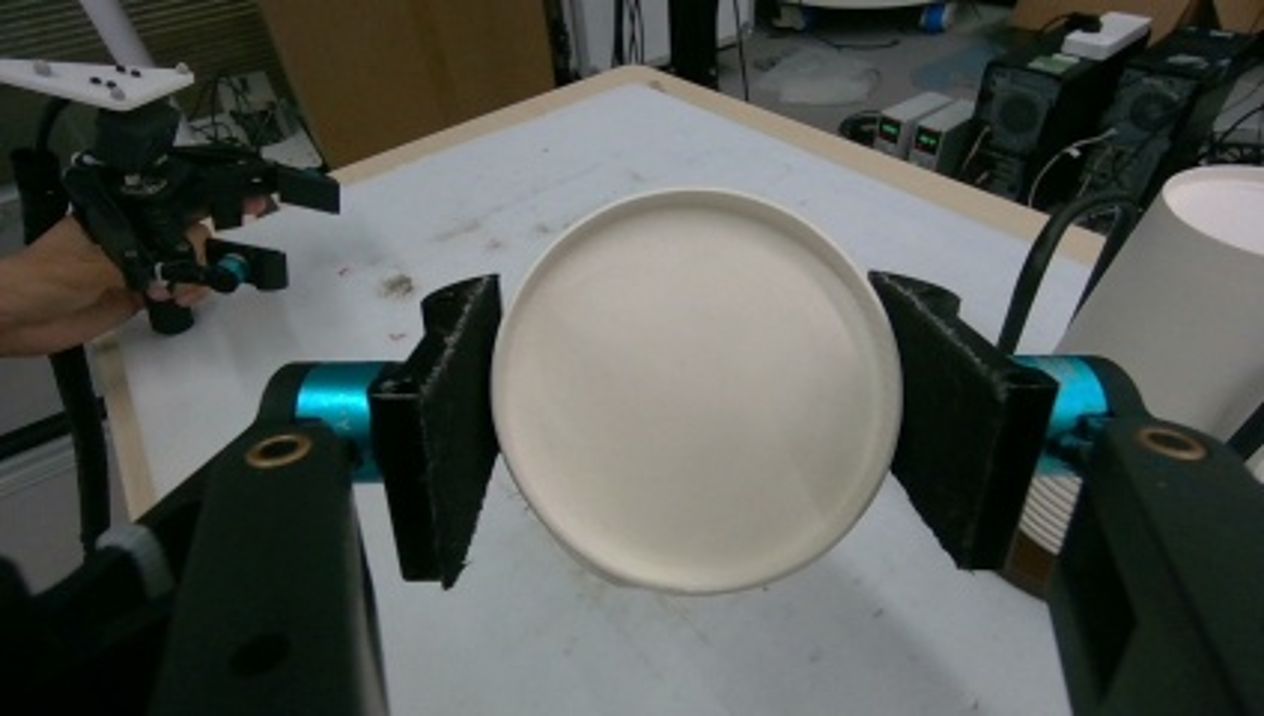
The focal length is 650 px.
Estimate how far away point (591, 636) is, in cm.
25.7
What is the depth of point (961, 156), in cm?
158.1
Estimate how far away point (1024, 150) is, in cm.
144.4
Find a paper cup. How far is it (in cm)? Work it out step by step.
Position in the image: (696, 389)
Endpoints: (493, 390), (898, 390)
Size in pixels = 898 - 493 = 405 px
Real size ≈ 5.7 cm
Depth = focal length × real size / size in pixels = 650 × 5.7 / 405 = 9.1 cm
